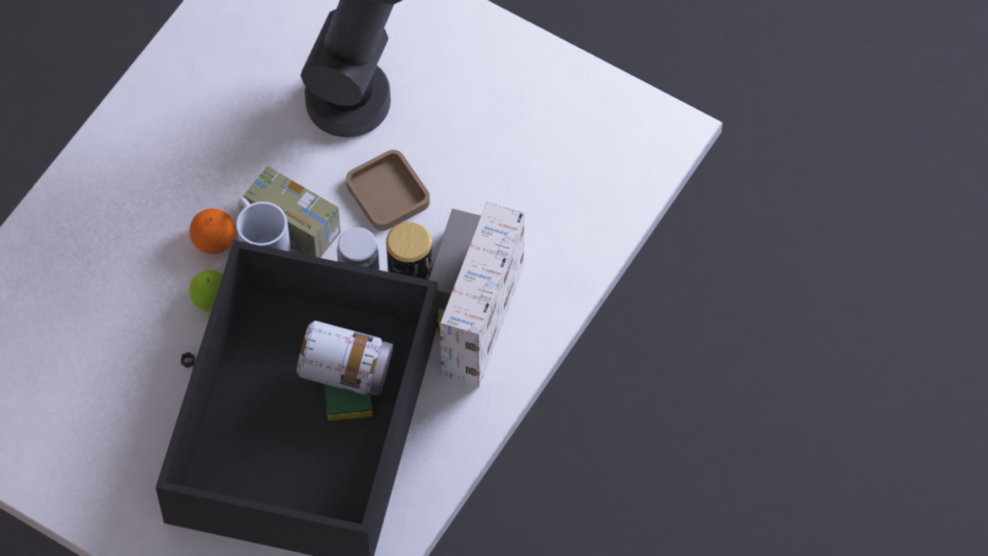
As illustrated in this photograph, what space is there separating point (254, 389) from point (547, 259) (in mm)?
475

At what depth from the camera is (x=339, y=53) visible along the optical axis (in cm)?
446.7

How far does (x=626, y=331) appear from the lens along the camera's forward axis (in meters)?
5.490

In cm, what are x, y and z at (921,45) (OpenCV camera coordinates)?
(80.3, -43.7, 578.2)

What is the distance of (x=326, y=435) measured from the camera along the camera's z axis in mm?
4381

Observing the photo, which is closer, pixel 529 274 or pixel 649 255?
pixel 529 274

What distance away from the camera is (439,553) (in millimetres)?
5283

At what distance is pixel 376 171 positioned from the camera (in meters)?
4.592

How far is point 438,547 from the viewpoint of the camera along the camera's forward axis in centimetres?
528.8

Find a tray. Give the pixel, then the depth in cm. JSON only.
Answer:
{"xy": [387, 190], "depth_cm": 457.6}

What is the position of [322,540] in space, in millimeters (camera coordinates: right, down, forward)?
(-236, 361, 4237)

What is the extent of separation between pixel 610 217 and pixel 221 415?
0.651 metres

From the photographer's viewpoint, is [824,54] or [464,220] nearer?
[464,220]

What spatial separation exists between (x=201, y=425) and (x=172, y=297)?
217mm

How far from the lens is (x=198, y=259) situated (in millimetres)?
4523

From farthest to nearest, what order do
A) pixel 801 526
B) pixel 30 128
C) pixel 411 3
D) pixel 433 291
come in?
pixel 30 128 > pixel 801 526 > pixel 411 3 > pixel 433 291

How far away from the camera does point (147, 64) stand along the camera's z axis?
468.7 cm

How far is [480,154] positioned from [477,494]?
36.18 inches

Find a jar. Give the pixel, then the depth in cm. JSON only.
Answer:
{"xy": [344, 358], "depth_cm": 432.1}
